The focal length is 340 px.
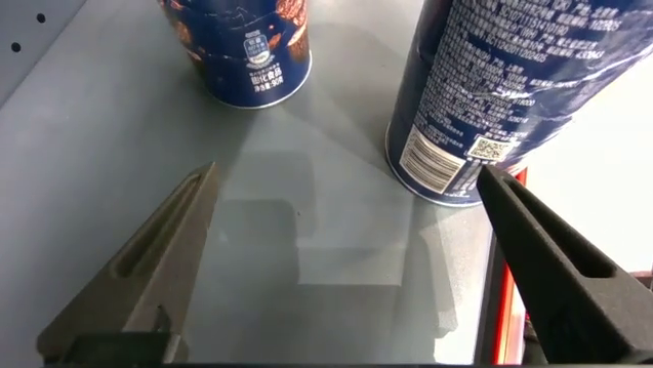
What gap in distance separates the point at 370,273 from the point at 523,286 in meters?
0.070

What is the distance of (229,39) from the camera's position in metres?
0.147

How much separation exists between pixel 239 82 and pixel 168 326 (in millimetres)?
126

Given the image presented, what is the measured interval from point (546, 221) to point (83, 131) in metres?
0.236

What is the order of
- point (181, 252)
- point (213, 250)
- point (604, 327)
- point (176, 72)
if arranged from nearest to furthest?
point (604, 327), point (181, 252), point (213, 250), point (176, 72)

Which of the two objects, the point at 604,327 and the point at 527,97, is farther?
the point at 527,97

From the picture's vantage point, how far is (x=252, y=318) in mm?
151

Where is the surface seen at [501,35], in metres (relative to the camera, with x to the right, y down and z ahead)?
(0.043, -0.037, 0.083)

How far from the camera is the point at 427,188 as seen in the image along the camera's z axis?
0.520 feet

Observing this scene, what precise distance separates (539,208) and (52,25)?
29.7 centimetres

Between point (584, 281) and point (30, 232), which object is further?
point (30, 232)

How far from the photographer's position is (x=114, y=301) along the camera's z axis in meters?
0.069

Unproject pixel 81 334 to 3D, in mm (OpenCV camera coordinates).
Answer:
(-46, 29, 62)

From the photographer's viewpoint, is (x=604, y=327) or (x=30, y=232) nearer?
(x=604, y=327)

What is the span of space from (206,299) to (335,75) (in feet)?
0.463

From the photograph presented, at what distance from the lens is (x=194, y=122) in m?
0.194

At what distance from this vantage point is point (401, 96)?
0.141m

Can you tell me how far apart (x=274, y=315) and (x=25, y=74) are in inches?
8.92

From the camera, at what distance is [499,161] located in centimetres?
12.4

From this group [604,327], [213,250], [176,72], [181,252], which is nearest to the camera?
[604,327]

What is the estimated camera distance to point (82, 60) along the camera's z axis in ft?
0.720

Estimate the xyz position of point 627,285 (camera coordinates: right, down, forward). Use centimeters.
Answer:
(6.9, 2.3, 7.6)

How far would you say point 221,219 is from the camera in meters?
0.171
